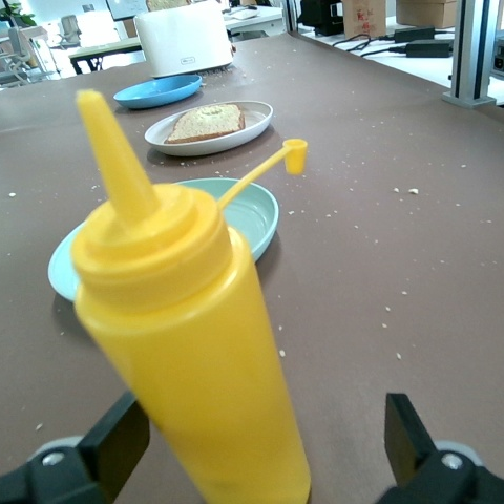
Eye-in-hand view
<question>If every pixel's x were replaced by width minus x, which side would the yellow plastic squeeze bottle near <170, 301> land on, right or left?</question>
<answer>Right</answer>
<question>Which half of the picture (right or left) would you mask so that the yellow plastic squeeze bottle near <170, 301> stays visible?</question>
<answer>Right</answer>
